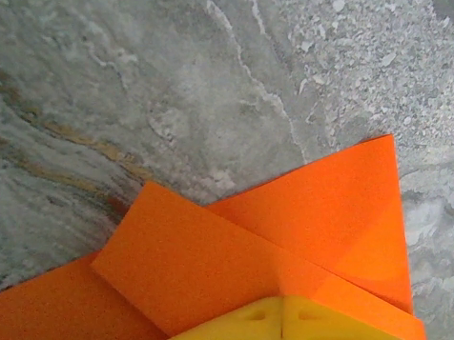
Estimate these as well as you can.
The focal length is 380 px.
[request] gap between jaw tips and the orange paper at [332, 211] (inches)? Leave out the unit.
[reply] 1.2
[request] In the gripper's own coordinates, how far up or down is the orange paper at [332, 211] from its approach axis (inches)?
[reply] up: 0.9
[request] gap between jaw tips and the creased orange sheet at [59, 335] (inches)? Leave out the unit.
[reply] 1.9
